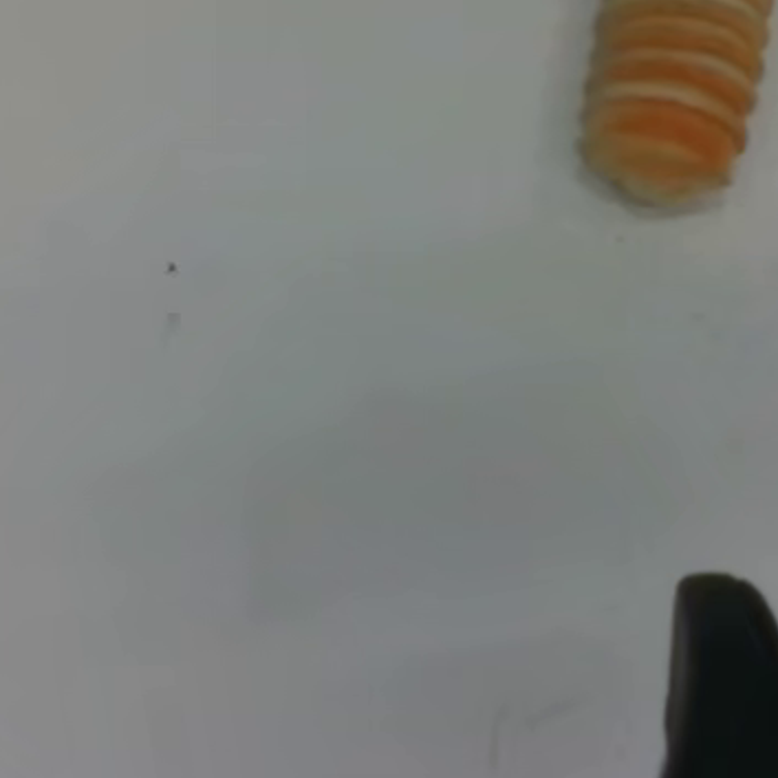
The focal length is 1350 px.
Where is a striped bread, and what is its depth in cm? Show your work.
Position in the image: (686, 1)
Endpoints: (597, 21), (763, 47)
Size in the image = sqrt((763 - 597)**2 + (47 - 21)**2) = 168 px
Actual size ~ 5.7 cm
Distance from the camera = focal length * actual size / size in the image = 1350 * 5.7 / 168 = 45.8 cm
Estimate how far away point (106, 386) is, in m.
0.460
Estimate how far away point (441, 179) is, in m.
0.498
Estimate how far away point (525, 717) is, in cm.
39.6
